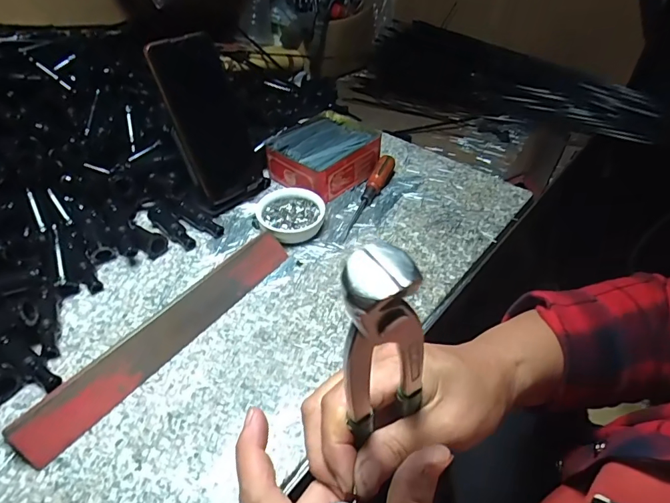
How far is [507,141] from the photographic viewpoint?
2.298 ft

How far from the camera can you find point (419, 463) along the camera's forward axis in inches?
7.49

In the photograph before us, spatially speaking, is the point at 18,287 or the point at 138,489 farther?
the point at 18,287

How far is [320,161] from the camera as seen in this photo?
0.544 m

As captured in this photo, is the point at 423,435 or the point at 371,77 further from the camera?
the point at 371,77

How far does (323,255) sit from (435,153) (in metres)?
0.266

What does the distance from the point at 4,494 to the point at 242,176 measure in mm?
356

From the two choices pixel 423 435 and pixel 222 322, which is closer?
pixel 423 435

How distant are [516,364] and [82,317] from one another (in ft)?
1.229

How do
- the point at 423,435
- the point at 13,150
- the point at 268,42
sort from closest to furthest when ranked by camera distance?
the point at 423,435, the point at 13,150, the point at 268,42

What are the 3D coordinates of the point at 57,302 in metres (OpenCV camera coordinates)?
(-0.255, 0.046, 0.419)

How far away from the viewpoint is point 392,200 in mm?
544

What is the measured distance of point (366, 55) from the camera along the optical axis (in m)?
0.943

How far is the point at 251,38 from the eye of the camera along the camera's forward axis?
761 millimetres

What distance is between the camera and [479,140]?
0.697 meters

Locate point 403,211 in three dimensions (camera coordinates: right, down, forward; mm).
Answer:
(83, -49, 529)

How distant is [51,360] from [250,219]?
234mm

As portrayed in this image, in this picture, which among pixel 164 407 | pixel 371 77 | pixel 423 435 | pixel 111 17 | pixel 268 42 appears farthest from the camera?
pixel 371 77

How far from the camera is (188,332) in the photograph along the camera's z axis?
0.399 metres

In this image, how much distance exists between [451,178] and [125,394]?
1.451ft

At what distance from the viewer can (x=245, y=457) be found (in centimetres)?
20.4

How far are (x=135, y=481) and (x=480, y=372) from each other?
0.247 meters

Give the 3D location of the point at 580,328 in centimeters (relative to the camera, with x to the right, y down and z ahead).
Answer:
(16.9, 5.3, 29.9)
